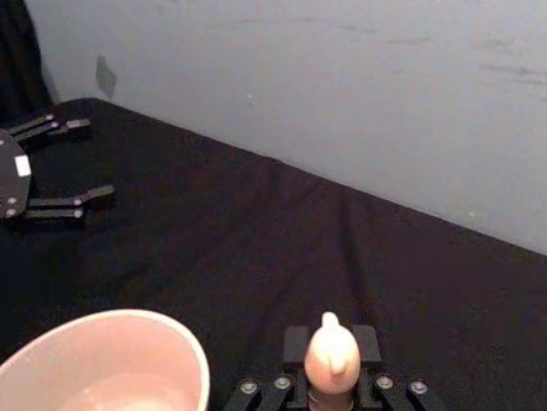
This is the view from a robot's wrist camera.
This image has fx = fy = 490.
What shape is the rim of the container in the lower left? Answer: The rim is rounded, curving like a circle or oval.
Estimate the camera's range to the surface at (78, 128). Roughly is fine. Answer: 16 in
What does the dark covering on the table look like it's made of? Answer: It looks like black fabric, with some soft creases in it.
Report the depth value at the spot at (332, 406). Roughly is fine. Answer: 6 in
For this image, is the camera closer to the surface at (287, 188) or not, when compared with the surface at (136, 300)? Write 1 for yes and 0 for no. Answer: 0
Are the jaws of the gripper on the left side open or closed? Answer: Open, spread apart
